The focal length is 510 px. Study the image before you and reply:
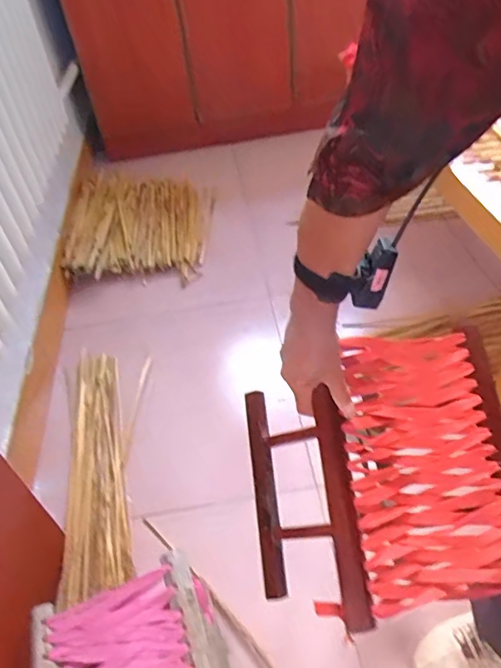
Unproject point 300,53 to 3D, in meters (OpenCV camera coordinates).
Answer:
(0.144, -0.801, 1.473)

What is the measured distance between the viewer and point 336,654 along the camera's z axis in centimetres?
78.7

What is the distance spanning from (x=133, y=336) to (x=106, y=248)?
26.1cm

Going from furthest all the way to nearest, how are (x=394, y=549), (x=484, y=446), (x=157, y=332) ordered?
(x=157, y=332)
(x=484, y=446)
(x=394, y=549)

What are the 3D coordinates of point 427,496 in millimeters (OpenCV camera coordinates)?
(203, 186, 592)

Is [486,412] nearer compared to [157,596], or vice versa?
[486,412]

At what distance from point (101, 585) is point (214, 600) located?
19.3 centimetres

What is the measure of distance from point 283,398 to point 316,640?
0.47 meters

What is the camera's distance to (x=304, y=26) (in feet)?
4.57

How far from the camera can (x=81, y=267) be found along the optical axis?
137.7 centimetres

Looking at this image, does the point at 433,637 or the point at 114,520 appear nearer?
the point at 433,637

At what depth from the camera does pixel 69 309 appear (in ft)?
4.25

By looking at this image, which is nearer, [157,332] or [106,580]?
[106,580]

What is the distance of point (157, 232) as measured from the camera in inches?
56.60

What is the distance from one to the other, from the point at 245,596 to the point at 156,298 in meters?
0.77

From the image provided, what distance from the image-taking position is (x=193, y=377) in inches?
48.46

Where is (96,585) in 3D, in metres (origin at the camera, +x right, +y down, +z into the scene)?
(-0.258, 0.421, 0.864)

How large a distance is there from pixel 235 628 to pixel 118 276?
36.30 inches

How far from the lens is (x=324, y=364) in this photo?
55.4 cm

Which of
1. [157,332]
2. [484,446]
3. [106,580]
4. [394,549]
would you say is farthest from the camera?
[157,332]

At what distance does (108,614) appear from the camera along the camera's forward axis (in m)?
0.72

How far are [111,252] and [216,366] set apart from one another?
0.46 meters

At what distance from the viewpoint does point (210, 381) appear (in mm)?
1233
